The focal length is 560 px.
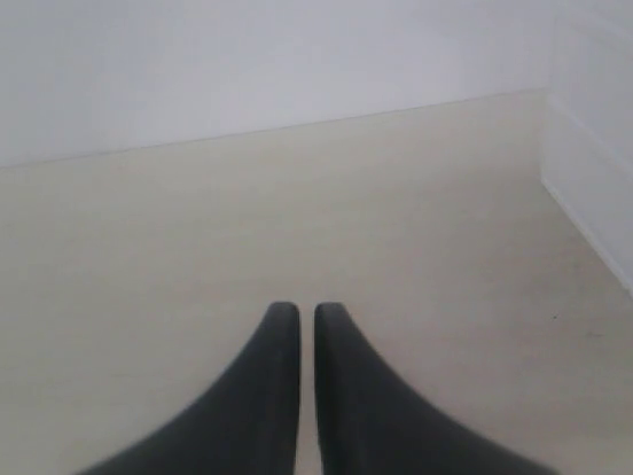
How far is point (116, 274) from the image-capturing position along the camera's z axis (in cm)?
42.4

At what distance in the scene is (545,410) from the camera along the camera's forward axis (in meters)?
0.288

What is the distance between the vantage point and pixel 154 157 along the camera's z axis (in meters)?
0.585

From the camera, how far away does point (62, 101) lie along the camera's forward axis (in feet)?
1.853

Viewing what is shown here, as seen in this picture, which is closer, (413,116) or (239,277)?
(239,277)

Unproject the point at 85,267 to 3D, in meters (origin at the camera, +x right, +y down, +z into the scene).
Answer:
(-0.179, 0.023, 0.438)

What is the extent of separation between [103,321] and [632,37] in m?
0.359

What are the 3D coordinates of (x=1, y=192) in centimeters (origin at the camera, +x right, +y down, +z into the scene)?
(-31.5, -4.6, 56.4)

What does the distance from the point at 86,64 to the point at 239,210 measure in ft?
0.741

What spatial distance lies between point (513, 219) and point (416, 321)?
0.126 metres

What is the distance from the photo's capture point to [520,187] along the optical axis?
1.472 ft

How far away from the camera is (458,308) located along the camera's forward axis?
351mm

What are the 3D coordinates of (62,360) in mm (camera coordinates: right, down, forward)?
(-159, 77, 359)

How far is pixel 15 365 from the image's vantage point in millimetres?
362

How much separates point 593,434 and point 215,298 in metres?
0.235

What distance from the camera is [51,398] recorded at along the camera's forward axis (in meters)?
0.335

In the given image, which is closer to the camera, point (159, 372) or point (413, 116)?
point (159, 372)

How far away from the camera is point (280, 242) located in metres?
0.430

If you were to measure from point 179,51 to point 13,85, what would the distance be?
0.168 metres

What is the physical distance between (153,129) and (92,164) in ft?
0.244
